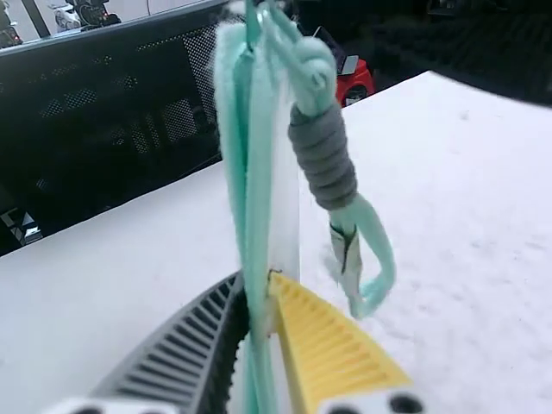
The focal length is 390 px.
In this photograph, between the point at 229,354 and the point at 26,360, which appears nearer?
the point at 229,354

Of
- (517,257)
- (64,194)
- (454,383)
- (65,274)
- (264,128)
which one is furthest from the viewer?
(64,194)

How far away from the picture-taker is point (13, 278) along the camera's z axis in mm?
400

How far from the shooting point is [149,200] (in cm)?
47.6

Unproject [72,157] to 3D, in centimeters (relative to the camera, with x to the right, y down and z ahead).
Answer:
(-28.2, -6.8, 54.2)

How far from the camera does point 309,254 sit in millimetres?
347

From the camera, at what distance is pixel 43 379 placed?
29.1 centimetres

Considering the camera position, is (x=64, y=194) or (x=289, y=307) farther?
(x=64, y=194)

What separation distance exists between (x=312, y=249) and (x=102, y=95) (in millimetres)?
347

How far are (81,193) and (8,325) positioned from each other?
0.892 feet

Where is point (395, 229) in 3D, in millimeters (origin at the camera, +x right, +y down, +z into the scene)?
(108, 21, 351)

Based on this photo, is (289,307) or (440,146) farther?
(440,146)

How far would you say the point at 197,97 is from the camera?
0.58 m

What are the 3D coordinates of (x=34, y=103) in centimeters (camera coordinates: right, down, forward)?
(-28.7, -12.3, 46.5)

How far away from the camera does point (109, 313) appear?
33.4 centimetres

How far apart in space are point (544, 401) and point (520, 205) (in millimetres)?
185

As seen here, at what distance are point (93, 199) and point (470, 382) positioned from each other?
0.55m

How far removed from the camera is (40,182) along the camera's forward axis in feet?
1.81

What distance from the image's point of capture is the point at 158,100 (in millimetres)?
547

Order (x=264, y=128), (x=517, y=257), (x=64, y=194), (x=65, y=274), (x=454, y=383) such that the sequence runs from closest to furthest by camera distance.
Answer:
(x=264, y=128) → (x=454, y=383) → (x=517, y=257) → (x=65, y=274) → (x=64, y=194)

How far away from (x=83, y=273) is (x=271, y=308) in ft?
1.06

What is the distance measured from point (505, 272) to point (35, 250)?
0.46m

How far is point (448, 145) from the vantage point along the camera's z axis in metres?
0.45
